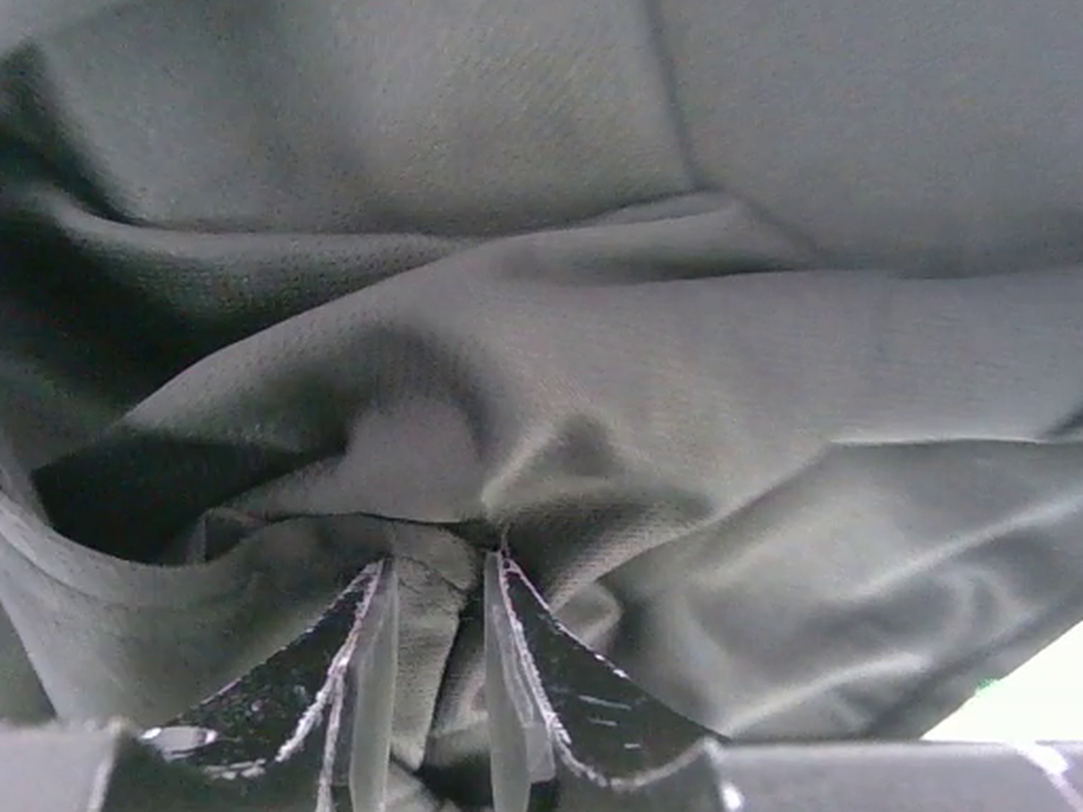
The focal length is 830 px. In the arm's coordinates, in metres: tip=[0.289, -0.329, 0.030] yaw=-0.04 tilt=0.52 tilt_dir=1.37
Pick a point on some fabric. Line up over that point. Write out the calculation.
Fabric: pixel (191, 290)
Going straight down, the gripper lands at: (436, 582)
Offset right in the image ~ -0.037 m
Offset up in the image ~ 0.052 m
Image right, in the arm's axes = (cos(yaw), sin(yaw)) = (cos(-0.04), sin(-0.04)) = (0.999, -0.040)
Image up, in the arm's axes = (-sin(yaw), cos(yaw)) = (0.040, 0.999)
Move = offset right * image right + offset up * image up = -0.037 * (0.999, -0.040) + 0.052 * (0.040, 0.999) = (-0.035, 0.053) m
New position = tip + move = (0.289, -0.329) + (-0.035, 0.053) = (0.254, -0.276) m
Length of the move = sqrt((-0.035)**2 + 0.053**2) = 0.064 m
Lined up before the move (within 0.02 m)? 0.064 >= 0.02, so no
